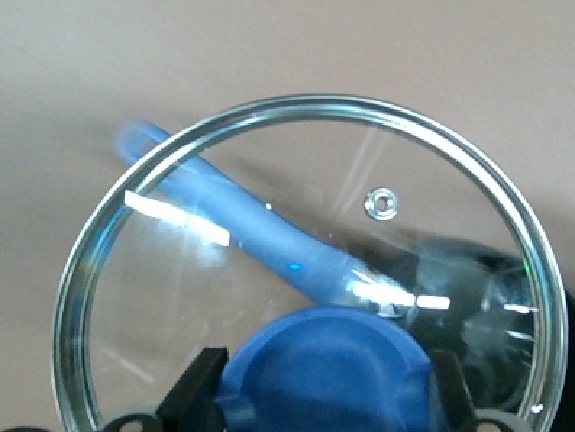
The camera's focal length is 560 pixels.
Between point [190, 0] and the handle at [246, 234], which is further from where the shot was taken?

Point [190, 0]

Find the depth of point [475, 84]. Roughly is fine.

40 centimeters

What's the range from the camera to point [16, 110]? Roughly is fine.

44 centimeters

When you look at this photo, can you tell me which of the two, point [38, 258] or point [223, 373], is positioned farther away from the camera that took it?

Point [38, 258]

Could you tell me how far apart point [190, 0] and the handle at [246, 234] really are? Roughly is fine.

20 centimeters

